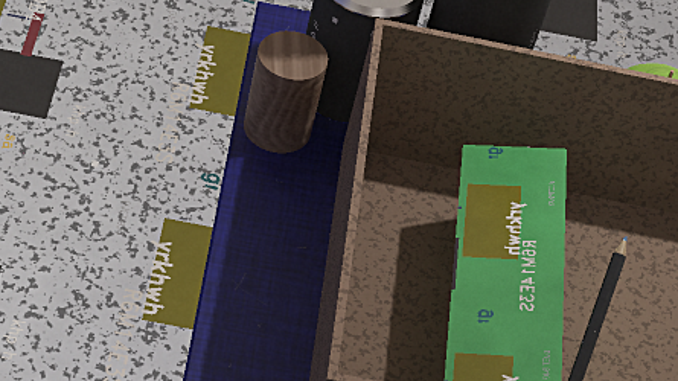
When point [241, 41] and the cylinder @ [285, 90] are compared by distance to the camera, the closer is the cylinder @ [285, 90].
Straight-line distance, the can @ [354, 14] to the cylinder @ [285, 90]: 6.8 centimeters.
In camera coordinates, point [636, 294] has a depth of 119.2 centimeters.
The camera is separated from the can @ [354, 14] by 118.0 centimeters.
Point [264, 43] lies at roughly 119.4 centimeters from the camera.
